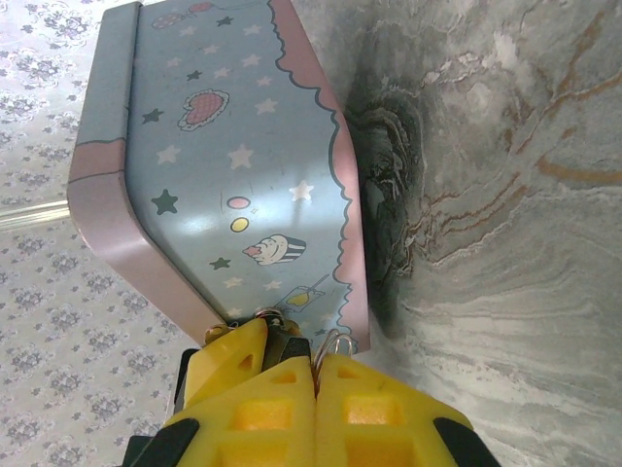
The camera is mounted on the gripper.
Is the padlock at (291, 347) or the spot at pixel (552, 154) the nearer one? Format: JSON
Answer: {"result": "spot at pixel (552, 154)"}
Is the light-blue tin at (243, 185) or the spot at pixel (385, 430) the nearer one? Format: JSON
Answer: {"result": "spot at pixel (385, 430)"}
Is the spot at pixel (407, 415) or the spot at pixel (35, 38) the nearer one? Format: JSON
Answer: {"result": "spot at pixel (407, 415)"}
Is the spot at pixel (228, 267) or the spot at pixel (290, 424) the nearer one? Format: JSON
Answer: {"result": "spot at pixel (290, 424)"}
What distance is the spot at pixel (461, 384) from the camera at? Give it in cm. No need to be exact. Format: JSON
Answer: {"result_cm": 14}
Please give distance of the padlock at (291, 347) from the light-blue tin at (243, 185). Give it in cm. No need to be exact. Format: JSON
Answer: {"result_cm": 6}
